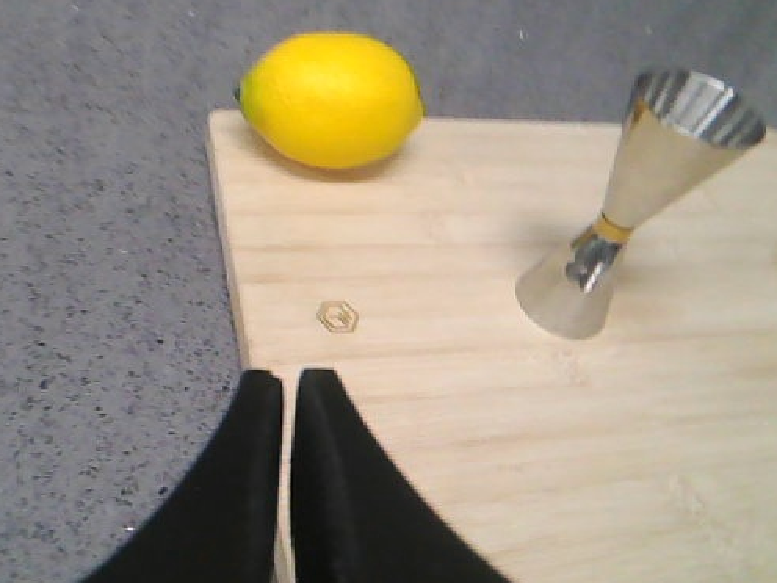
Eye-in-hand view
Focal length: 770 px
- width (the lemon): 7.3 cm
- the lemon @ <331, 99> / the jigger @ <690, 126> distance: 14.3 cm
